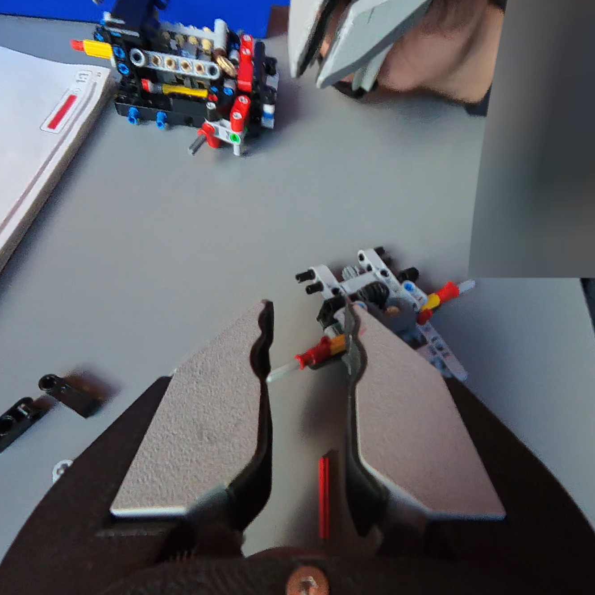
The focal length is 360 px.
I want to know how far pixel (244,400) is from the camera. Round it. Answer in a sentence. It's about 8 centimeters away.
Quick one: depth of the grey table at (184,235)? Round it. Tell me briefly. 20 centimeters.
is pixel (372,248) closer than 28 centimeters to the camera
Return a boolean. true
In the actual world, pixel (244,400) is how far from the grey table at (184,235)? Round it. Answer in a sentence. That's roughly 14 centimeters.
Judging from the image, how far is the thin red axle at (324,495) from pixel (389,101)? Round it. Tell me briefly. Looks like 30 centimeters.
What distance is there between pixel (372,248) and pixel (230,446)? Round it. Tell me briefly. 17 centimeters or so.
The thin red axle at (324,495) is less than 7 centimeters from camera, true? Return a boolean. false
